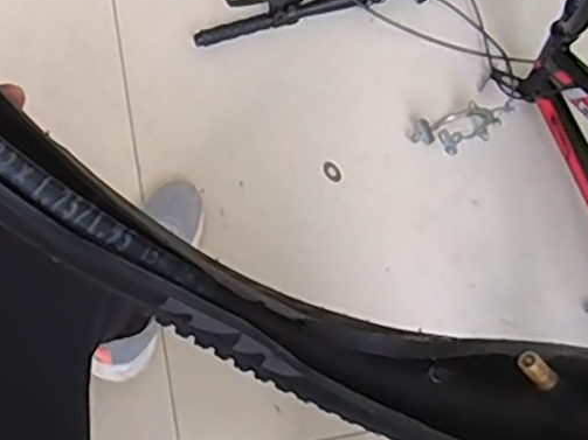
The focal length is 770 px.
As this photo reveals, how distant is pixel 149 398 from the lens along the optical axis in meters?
0.957

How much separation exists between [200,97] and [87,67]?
0.178 m

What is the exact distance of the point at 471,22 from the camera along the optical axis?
1.223m

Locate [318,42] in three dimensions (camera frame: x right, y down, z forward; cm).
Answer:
(3.7, -27.2, 117.5)

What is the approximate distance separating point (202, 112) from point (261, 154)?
0.363 feet

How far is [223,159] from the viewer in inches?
43.65

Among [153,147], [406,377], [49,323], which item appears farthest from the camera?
[153,147]

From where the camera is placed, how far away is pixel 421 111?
1.136 m

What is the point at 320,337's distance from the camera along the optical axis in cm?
35.3

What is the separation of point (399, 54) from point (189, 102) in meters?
0.327

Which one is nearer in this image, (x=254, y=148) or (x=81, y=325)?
(x=81, y=325)

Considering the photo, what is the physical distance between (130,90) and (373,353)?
2.845 feet

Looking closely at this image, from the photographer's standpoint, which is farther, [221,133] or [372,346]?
[221,133]

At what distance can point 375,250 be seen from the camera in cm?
107.7

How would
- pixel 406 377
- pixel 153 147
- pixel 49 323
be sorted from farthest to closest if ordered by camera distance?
pixel 153 147, pixel 49 323, pixel 406 377

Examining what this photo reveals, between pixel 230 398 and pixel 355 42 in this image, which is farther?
pixel 355 42

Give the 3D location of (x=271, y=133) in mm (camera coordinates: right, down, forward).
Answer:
(-33, -127, 1127)

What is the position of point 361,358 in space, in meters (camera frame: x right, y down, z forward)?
(0.030, 0.062, 0.346)

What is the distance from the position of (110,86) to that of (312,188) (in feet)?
1.107

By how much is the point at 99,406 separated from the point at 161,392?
0.257 ft

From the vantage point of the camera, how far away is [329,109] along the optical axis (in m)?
1.140

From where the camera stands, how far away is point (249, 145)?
1.120 meters

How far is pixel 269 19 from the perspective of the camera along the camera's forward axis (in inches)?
46.06
